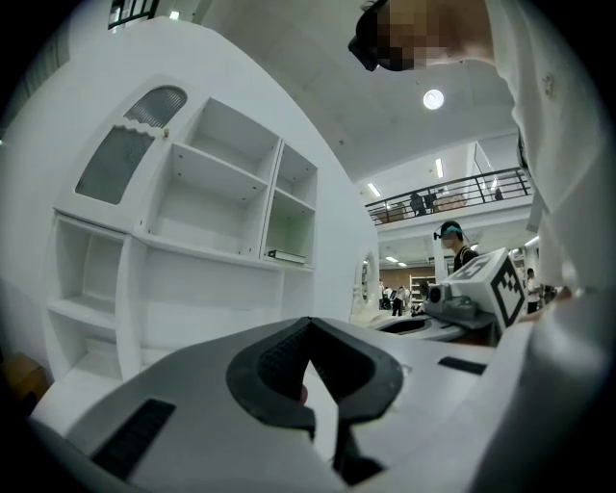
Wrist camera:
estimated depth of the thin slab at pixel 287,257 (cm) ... 59
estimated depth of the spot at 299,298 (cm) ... 73
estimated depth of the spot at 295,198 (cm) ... 68
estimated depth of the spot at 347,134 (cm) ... 423
